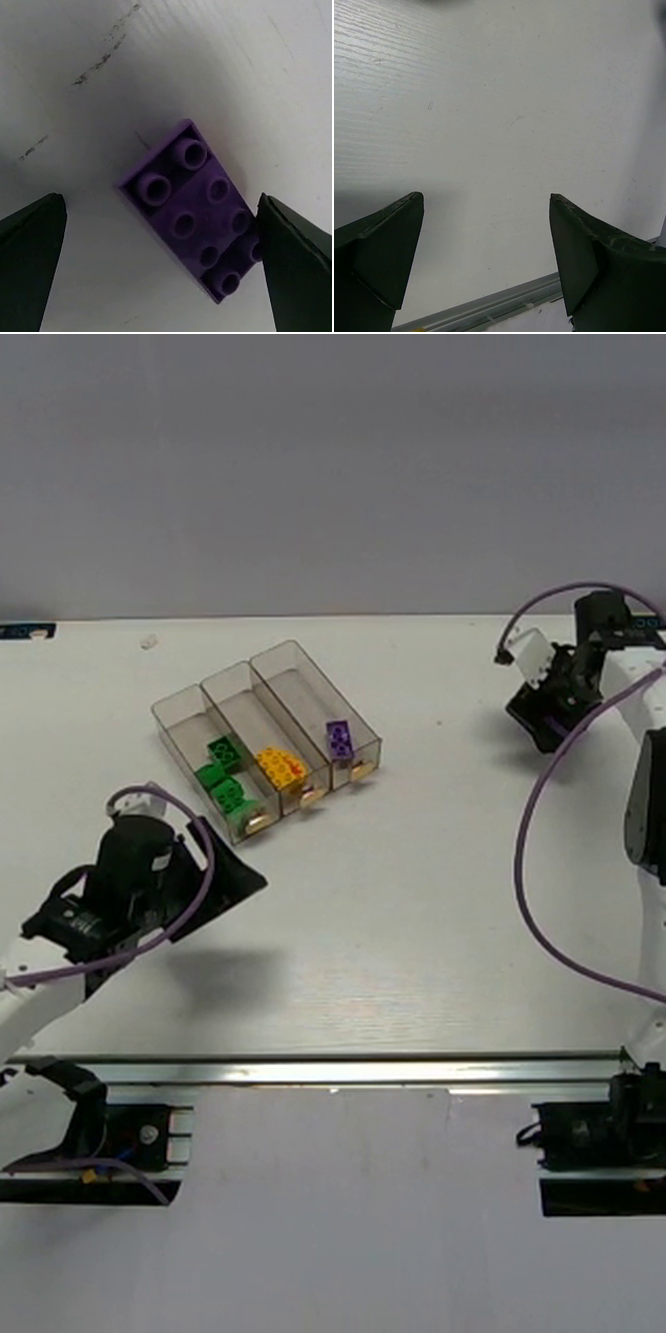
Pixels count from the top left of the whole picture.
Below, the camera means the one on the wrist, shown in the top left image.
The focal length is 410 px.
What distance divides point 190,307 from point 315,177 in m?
0.08

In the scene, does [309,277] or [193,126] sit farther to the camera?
[193,126]

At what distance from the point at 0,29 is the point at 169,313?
0.14 m

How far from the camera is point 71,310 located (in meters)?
0.18

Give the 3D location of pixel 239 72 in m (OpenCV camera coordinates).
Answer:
(0.026, -0.032, 0.143)

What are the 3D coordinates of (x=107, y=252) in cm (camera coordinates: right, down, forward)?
(-2.3, 3.5, 16.6)

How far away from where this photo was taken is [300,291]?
9.9cm

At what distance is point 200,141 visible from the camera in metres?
0.14

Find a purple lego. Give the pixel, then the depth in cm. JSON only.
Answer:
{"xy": [191, 207], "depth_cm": 14.0}

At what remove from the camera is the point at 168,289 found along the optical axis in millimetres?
181

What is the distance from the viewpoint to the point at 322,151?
0.16 metres

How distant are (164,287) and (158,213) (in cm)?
5.8

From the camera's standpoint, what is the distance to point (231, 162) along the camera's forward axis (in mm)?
158

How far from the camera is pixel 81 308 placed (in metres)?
0.18

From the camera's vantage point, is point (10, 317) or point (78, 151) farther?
point (78, 151)

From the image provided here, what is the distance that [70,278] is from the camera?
168 millimetres

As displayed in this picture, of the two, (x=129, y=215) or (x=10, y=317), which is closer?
(x=10, y=317)

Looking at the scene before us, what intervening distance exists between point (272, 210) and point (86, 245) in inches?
2.96
